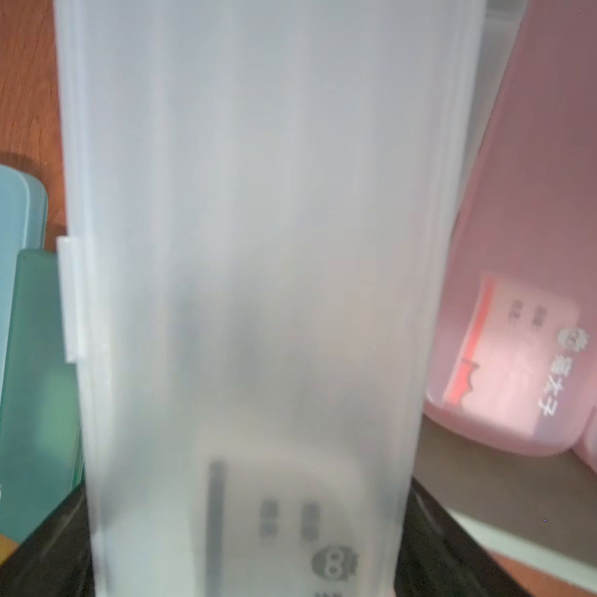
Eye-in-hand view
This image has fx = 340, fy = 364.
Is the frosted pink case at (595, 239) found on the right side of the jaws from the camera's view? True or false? true
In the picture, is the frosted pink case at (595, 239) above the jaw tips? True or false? True.
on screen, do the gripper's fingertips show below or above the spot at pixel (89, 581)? In the image, the gripper's fingertips are above the spot at pixel (89, 581).
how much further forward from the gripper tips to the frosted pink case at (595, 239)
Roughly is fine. 3 inches along the approach axis.
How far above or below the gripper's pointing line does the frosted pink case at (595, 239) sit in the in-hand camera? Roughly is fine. You need 2 inches up.
